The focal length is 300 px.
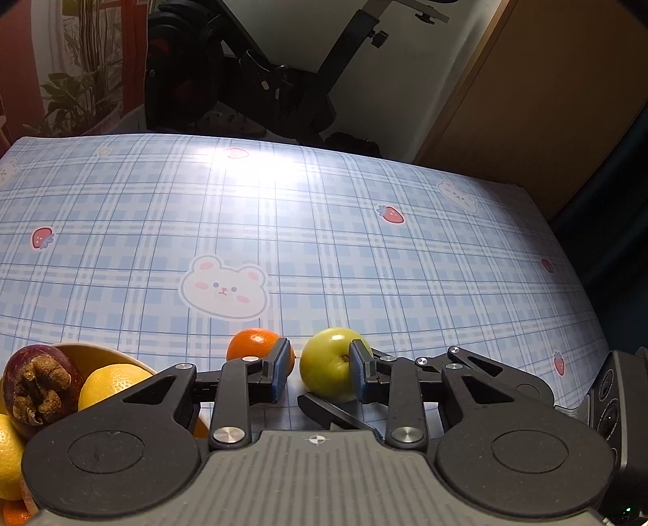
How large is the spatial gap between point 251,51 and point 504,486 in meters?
0.792

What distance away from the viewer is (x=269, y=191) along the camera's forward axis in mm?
272

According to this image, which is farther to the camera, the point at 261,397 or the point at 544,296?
the point at 544,296

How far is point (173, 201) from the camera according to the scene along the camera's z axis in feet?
0.779

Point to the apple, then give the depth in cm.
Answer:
(328, 364), 15.2 cm

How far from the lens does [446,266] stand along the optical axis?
27.8 centimetres

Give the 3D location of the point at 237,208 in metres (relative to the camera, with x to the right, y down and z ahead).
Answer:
(-0.070, -0.055, 0.250)

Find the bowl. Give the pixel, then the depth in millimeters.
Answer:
(93,352), 133 millimeters

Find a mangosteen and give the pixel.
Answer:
[37,380]

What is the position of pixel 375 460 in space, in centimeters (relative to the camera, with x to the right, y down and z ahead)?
(1.1, 3.8, 5.2)

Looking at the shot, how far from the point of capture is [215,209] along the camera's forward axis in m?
0.244

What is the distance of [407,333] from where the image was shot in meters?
0.225

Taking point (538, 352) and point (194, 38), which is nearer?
point (538, 352)

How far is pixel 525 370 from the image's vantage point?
0.766ft

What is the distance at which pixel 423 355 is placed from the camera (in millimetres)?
218

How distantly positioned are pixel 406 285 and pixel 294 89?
731mm

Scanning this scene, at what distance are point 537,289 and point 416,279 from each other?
189mm

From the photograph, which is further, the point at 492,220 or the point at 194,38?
the point at 194,38

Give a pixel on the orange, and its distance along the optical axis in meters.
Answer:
(251,344), 0.160 meters

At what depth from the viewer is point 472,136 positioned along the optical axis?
432 mm

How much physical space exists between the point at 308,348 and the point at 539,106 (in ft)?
1.681
